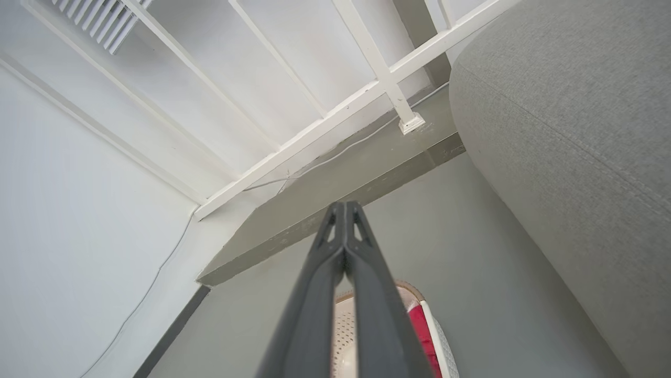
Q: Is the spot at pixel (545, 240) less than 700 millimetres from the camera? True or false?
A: true
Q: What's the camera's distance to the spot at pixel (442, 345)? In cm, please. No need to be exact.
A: 34 centimetres
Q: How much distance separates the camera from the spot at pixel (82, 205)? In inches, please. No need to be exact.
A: 31 inches
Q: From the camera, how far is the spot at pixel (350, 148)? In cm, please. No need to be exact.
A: 95 centimetres
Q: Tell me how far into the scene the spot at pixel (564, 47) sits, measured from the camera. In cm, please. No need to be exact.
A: 25 centimetres
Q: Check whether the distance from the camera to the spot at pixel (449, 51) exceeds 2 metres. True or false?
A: false
